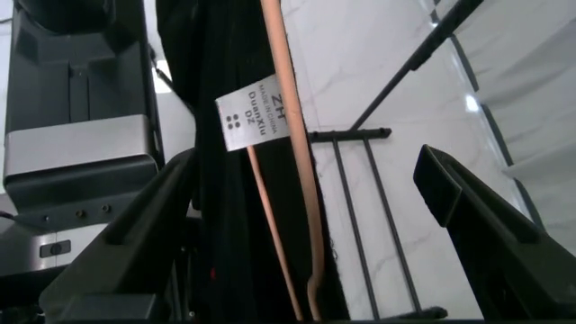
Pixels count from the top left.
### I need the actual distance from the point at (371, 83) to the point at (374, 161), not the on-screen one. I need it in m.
0.398 m

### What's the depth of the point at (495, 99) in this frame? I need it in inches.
53.6 in

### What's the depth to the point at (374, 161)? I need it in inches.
47.1 in

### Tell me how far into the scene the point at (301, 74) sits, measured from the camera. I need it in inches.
49.9 in

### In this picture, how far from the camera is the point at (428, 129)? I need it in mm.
1331 mm

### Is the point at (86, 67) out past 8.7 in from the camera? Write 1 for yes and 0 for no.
1

